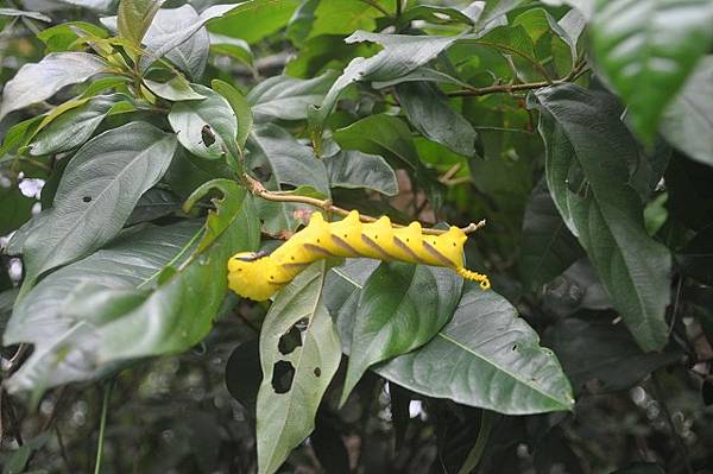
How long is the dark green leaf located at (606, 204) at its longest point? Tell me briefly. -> About 11.2 centimetres, I think.
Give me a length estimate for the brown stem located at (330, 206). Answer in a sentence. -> It's about 9.6 centimetres long.
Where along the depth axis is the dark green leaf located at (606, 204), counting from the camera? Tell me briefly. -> Depth: 49.3 centimetres.
